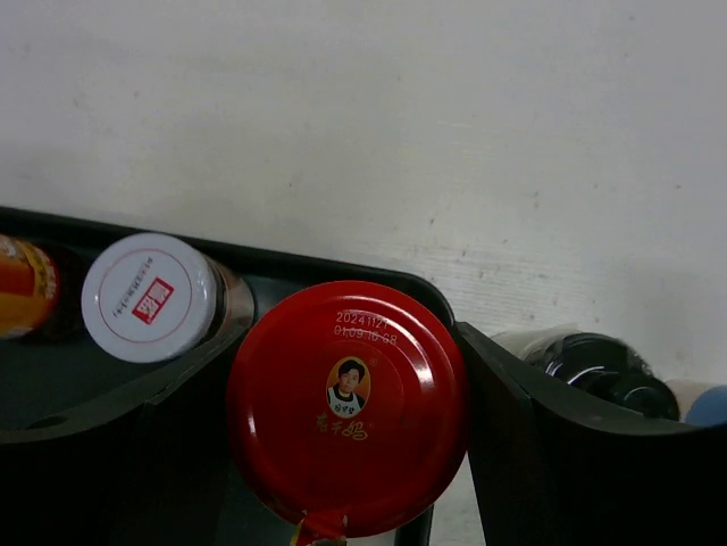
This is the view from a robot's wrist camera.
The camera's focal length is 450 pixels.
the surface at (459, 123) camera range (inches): 13
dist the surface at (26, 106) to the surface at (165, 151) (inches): 4
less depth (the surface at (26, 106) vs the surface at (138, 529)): surface at (138, 529)
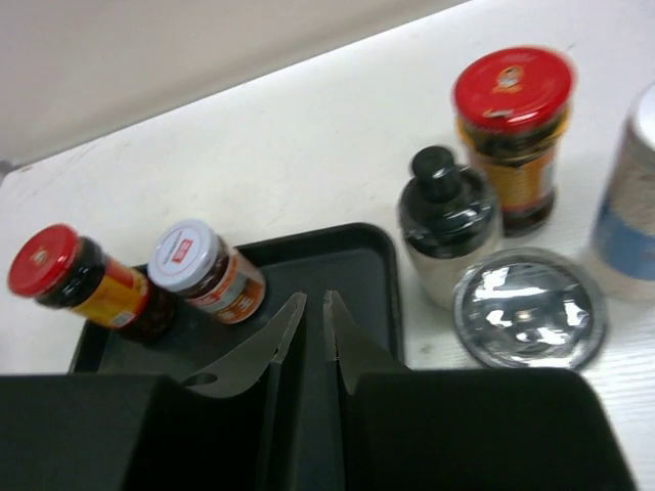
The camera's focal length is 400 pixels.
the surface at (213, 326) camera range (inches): 16
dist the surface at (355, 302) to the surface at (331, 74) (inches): 13
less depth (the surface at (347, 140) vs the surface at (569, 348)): surface at (569, 348)
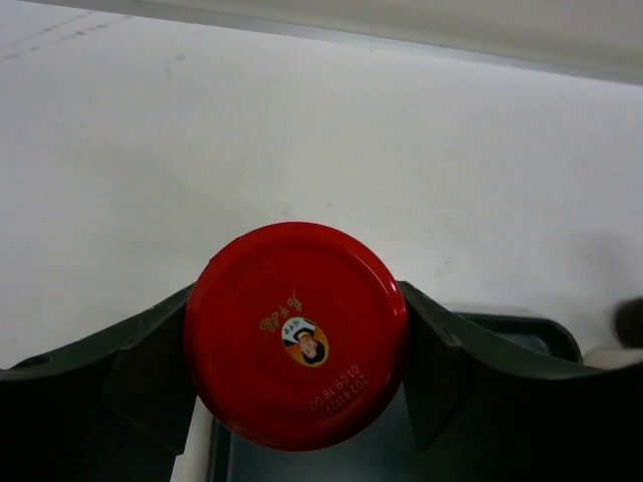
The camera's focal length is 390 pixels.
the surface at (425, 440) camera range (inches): 4
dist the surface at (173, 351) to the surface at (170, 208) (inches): 11
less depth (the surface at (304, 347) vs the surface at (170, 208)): surface at (304, 347)
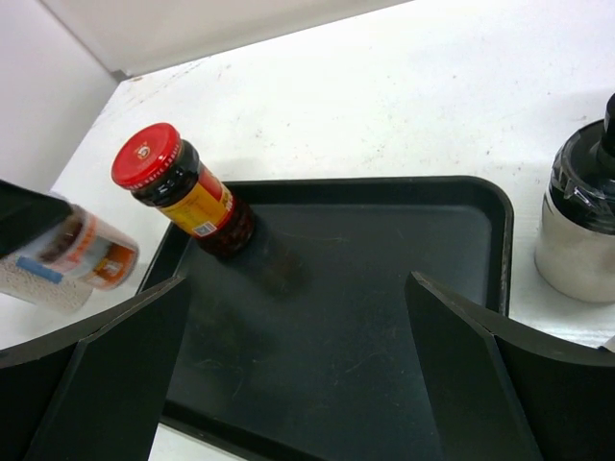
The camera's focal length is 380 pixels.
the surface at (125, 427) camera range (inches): 4
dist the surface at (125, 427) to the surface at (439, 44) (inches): 18
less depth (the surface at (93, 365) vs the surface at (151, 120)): surface at (93, 365)
